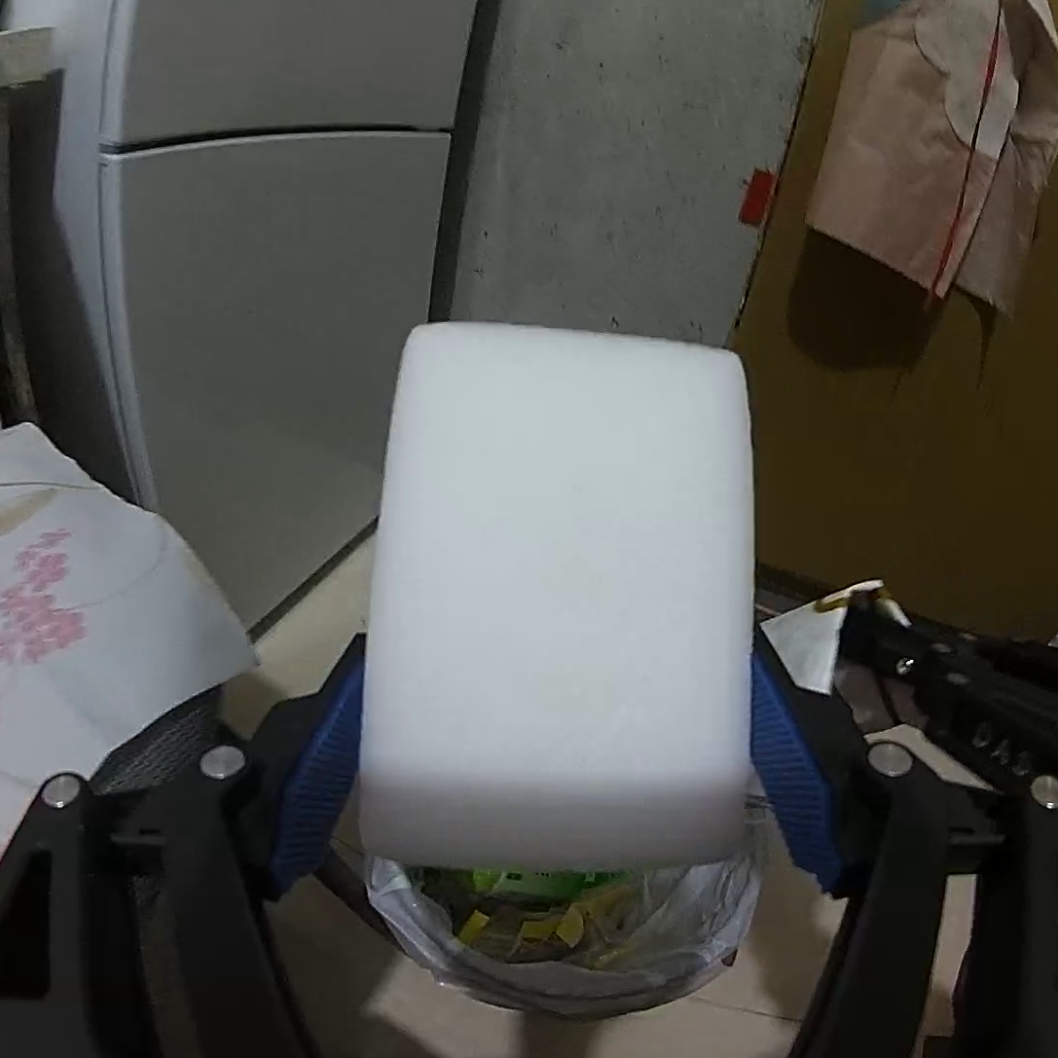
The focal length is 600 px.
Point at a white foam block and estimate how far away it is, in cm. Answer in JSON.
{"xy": [559, 687], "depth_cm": 9.6}
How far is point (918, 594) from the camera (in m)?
0.822
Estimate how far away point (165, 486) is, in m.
0.491
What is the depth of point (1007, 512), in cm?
69.7
